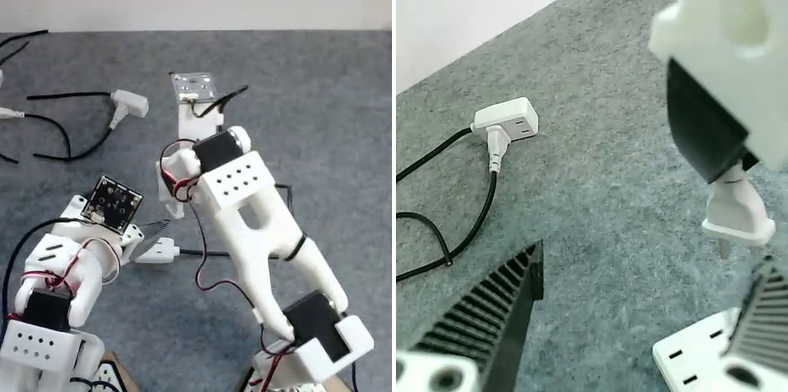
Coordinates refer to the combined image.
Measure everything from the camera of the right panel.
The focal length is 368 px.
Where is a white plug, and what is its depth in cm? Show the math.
Location: (736, 219)
Opposite edges: (707, 232), (760, 198)
Span in pixels = √((760 - 707)² + (232 - 198)²) = 63 px
Real span ≈ 2.2 cm
Distance from the camera = focal length · real span / span in pixels = 368 · 2.2 / 63 = 12.9 cm
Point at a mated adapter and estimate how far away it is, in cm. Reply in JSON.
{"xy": [512, 122], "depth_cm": 29.6}
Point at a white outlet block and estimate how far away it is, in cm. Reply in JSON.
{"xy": [696, 359], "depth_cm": 17.1}
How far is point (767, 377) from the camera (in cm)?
6.8
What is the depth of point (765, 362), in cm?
7.5
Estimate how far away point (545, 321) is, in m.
0.22
